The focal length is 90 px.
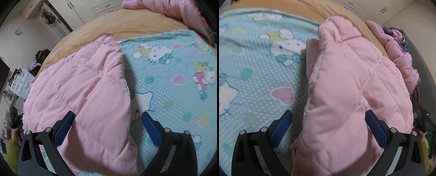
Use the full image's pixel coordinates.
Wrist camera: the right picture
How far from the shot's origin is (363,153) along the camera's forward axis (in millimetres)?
80

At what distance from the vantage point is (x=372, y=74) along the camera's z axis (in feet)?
0.462

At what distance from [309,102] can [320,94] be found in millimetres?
13

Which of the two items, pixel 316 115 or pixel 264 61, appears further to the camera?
pixel 264 61

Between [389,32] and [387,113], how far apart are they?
151.4cm

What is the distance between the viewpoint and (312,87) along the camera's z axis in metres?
0.077

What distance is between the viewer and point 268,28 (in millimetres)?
134

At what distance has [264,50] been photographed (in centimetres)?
12.0

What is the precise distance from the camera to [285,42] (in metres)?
0.149

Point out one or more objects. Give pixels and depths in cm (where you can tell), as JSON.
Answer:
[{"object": "crumpled pink jacket", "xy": [399, 52], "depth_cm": 77.5}, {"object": "pink quilted garment", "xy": [351, 87]}, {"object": "light blue cartoon-cat blanket", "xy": [248, 70]}]

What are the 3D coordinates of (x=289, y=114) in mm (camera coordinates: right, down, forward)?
(-47, 32, 99)

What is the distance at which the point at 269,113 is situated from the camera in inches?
3.82

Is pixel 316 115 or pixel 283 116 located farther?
pixel 283 116

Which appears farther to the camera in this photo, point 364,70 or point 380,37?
point 380,37

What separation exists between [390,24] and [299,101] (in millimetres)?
3033

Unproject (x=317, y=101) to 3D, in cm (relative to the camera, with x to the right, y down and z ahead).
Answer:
(-0.8, 1.1, 7.3)

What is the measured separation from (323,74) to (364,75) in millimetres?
77

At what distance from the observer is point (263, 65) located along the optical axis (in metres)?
0.113
